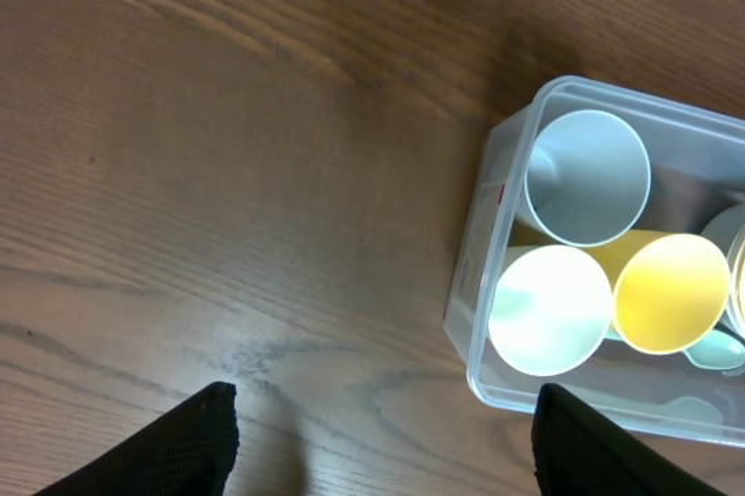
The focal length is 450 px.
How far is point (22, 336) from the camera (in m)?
0.305
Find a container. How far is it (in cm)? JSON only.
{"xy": [726, 160], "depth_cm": 30.1}
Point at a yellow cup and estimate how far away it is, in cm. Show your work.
Pixel: (665, 267)
Opposite edges: (647, 230), (688, 345)
Size in the image = √((688 - 647)² + (345 - 230)²) = 122 px
Actual size ≈ 7.3 cm
Depth = focal length × actual size / size in the image = 450 × 7.3 / 122 = 26.9 cm
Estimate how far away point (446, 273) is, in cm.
34.1
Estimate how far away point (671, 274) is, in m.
0.277
